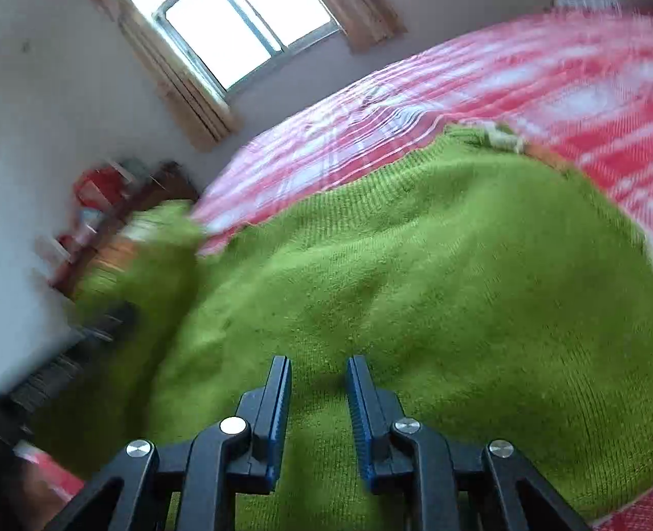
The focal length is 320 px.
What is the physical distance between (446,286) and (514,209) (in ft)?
0.168

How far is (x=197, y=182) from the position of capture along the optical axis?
2.303 meters

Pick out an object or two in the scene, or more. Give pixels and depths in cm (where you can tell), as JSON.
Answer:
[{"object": "bed", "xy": [619, 86]}, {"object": "window", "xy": [236, 9]}, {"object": "green sweater", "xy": [414, 280], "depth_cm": 13.4}]

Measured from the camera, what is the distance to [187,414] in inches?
5.86

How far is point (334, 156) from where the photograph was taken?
430mm

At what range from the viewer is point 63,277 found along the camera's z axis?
139.1 centimetres

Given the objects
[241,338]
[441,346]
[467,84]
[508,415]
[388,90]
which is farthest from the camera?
[388,90]

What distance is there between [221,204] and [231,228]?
203 millimetres

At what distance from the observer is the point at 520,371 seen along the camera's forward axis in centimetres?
8.4

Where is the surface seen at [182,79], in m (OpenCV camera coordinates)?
(-0.976, -1.313, 1.738)

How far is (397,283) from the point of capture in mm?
139

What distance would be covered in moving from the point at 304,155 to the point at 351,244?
38.7 cm

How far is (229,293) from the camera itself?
0.234 m

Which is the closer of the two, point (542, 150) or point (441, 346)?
point (441, 346)

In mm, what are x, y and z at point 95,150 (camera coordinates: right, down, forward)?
(-2010, -1055, 2076)

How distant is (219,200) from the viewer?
2.111 feet

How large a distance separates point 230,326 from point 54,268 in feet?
6.566

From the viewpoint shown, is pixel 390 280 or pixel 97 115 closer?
pixel 390 280
